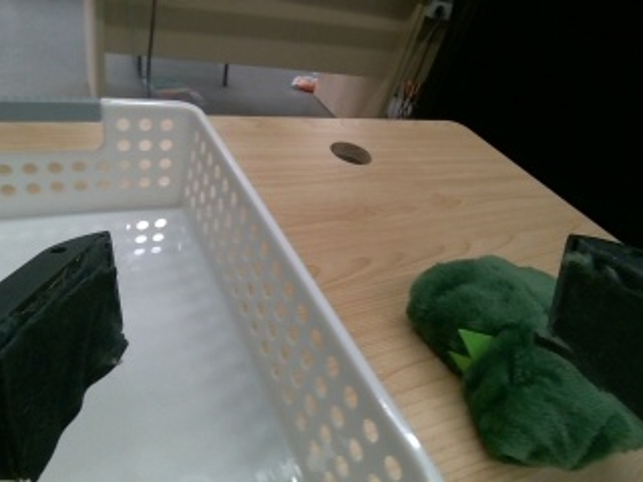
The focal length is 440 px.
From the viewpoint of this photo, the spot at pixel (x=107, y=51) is 133 cm away.
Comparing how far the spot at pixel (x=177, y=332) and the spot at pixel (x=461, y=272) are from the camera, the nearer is the spot at pixel (x=177, y=332).
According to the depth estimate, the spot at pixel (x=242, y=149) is 44 cm from the camera.
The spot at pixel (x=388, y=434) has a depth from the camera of 16 cm.
